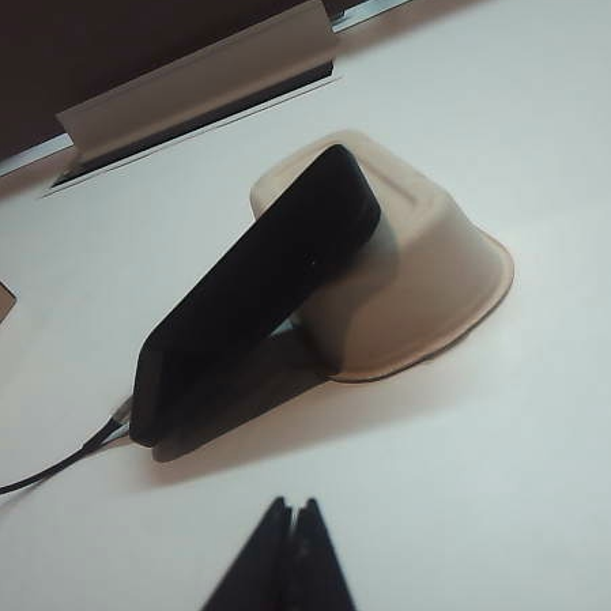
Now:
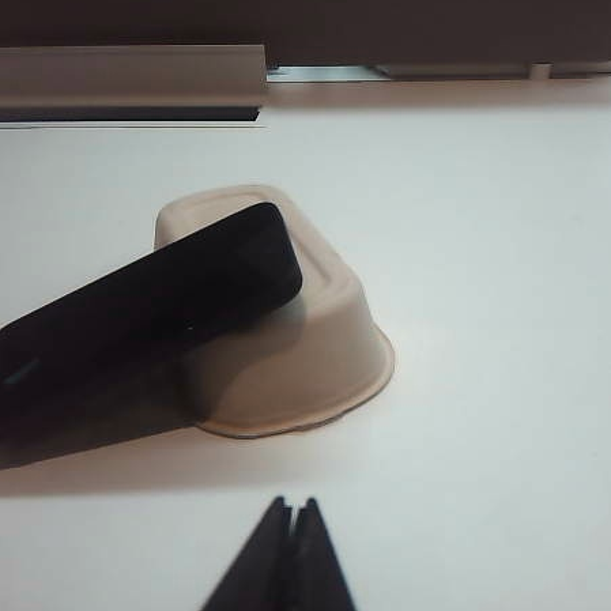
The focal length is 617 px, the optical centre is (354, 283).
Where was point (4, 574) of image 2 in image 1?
[195, 547]
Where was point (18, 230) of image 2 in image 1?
[151, 249]
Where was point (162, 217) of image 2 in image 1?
[253, 194]
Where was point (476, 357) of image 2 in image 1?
[604, 234]
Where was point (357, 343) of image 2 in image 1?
[462, 257]
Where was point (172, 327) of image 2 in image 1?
[273, 292]
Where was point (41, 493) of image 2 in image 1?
[211, 470]
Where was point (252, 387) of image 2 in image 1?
[367, 329]
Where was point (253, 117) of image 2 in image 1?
[329, 72]
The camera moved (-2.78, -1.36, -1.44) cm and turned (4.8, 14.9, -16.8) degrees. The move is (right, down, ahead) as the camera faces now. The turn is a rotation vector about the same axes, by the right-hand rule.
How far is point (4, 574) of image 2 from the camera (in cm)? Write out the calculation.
Same point in image 1: (195, 547)
Lens distortion: small
Without the rotation = (195, 547) rotated by (-4.8, -14.9, 16.8) degrees = (-97, 556)
Disparity in x = -97 - 4 = -101 px
Pixels from centre = -97 - 354 = -451 px
Depth = (focal length * move right - pixels from centre * move ahead) / disparity = (617 * (-2.78) - (-451) * (-1.44)) / (-101) = (-1715.26 - 649.44) / (-101) = -2364.7 / (-101) = 23.4 cm
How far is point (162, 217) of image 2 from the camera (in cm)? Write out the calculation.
Same point in image 1: (253, 194)
Lens distortion: small
Without the rotation = (253, 194) rotated by (-4.8, -14.9, 16.8) degrees = (107, 190)
Disparity in x = 107 - 162 = -55 px
Pixels from centre = 107 - 354 = -247 px
Depth = (focal length * move right - pixels from centre * move ahead) / disparity = (617 * (-2.78) - (-247) * (-1.44)) / (-55) = (-1715.26 - 355.68) / (-55) = -2070.94 / (-55) = 37.7 cm
